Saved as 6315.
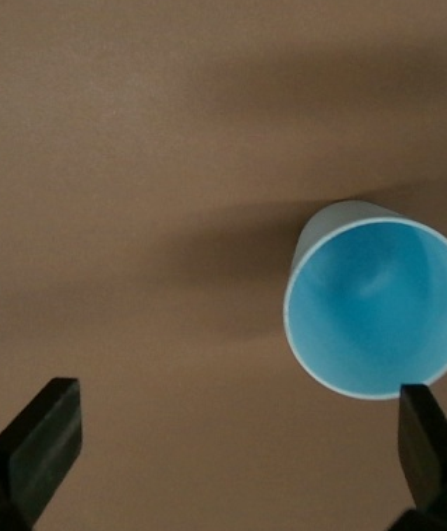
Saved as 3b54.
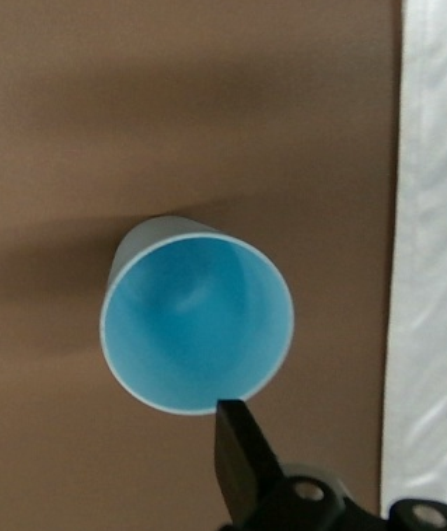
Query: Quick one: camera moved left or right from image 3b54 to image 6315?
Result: left
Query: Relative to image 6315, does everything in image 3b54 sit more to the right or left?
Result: left
